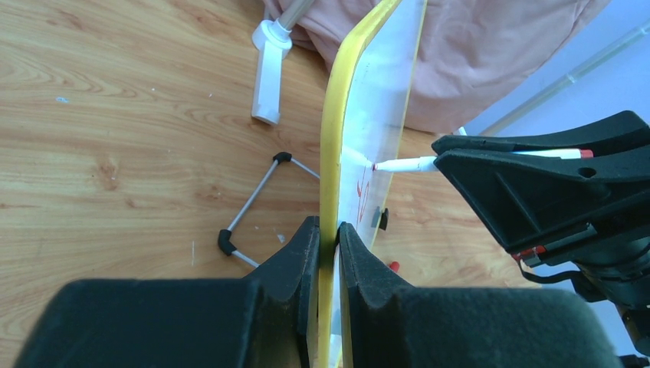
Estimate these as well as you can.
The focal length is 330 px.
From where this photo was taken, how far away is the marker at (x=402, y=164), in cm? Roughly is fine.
From where the picture was taken, the marker at (x=402, y=164) is about 21cm away.
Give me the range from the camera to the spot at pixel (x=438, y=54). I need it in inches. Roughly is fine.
Looking through the camera, the spot at pixel (x=438, y=54) is about 20in away.
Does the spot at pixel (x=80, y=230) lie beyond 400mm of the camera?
No.
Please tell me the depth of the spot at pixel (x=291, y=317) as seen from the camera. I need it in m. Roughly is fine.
Seen from the camera, the spot at pixel (x=291, y=317) lies at a depth of 0.06m.
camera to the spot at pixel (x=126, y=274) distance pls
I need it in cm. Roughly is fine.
The spot at pixel (x=126, y=274) has a depth from the camera of 25cm.
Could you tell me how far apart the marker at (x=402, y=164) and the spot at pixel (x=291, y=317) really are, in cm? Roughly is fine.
distance from the marker at (x=402, y=164) to the spot at pixel (x=291, y=317) is roughly 17cm
